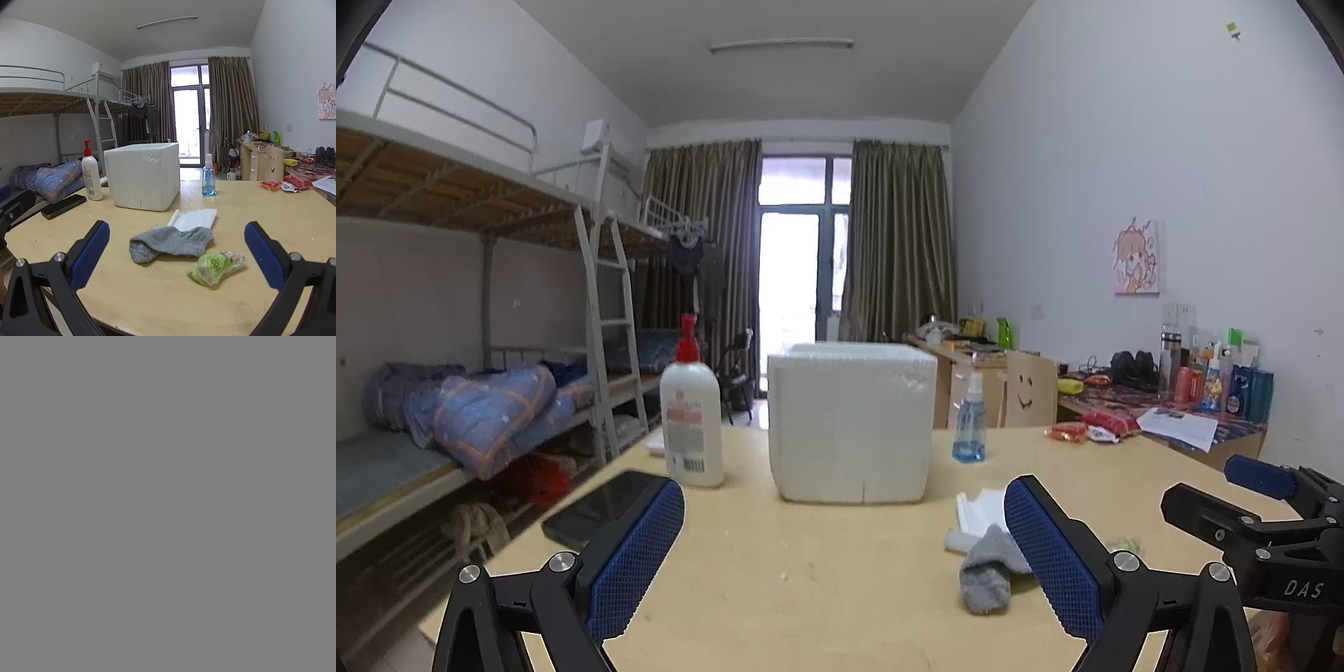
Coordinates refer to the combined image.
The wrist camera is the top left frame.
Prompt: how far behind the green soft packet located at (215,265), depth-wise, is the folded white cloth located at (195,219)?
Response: 158mm more distance.

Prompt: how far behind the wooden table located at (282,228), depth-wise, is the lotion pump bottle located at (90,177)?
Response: 204mm more distance.

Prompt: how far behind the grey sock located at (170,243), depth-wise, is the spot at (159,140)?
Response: 3695mm more distance.

